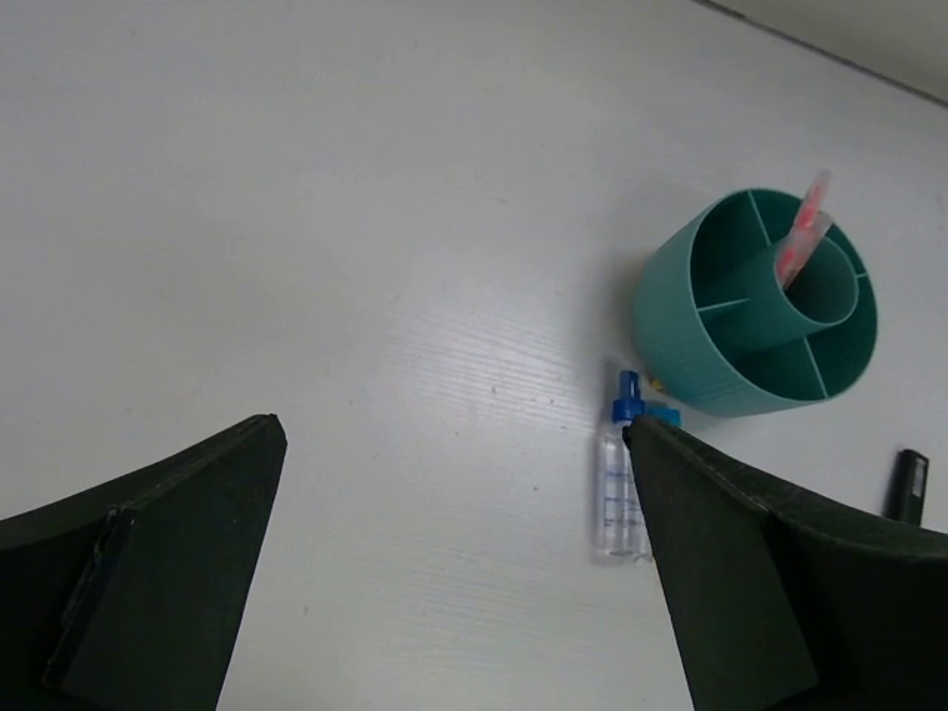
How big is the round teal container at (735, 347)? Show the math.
True size ≈ 16.2 cm
Opposite edges: (633, 326), (869, 279)
Apparent size = √((869 − 633)² + (326 − 279)²) = 241 px
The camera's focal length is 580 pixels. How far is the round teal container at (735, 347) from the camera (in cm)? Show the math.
Distance = focal length × true size / apparent size = 580 × 16.2 / 241 = 39.0 cm
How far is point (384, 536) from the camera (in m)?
0.363
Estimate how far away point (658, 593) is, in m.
0.401
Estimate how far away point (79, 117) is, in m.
0.372
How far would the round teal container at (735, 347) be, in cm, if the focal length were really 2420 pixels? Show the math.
Distance = focal length × true size / apparent size = 2420 × 16.2 / 241 = 162.7 cm
